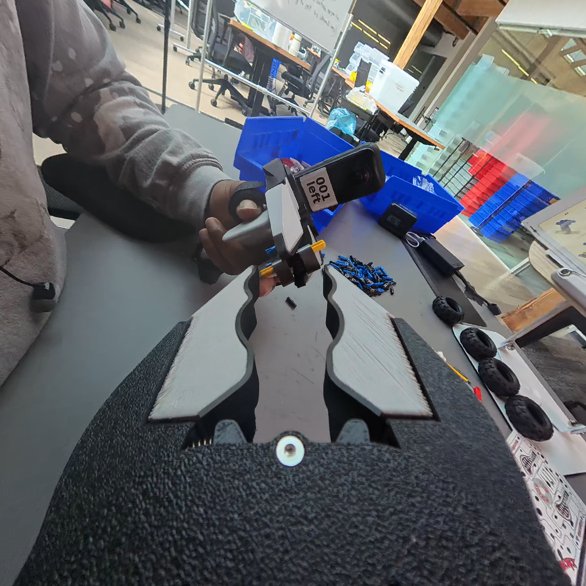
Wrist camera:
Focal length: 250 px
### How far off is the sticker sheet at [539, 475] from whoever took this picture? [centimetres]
29.7 cm

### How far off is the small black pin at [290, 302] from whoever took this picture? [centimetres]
31.5 cm

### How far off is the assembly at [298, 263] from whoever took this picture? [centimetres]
13.6 cm

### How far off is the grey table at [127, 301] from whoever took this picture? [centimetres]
23.1 cm

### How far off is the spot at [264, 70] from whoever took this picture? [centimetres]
236.2 cm

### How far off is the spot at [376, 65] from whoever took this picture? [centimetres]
399.3 cm

